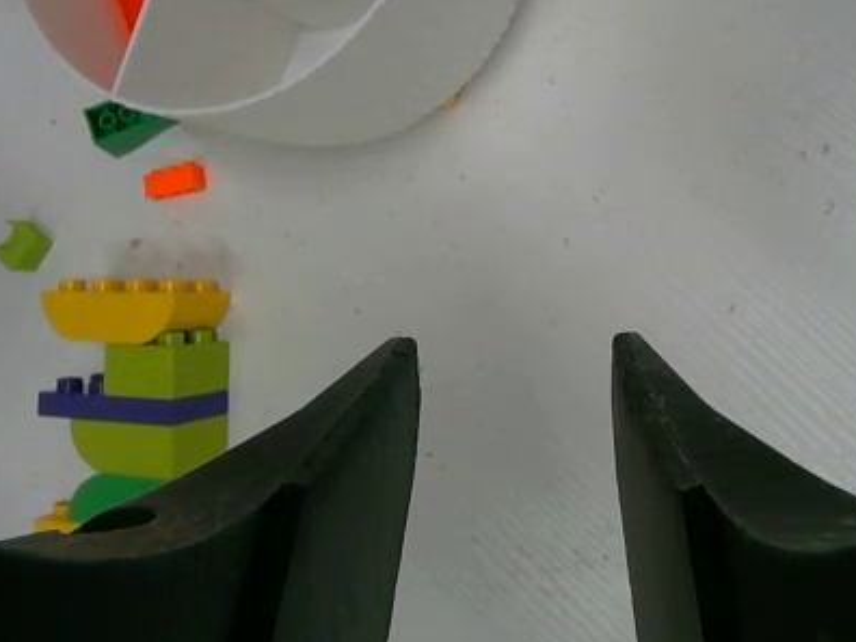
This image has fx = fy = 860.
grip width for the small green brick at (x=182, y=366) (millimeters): 24
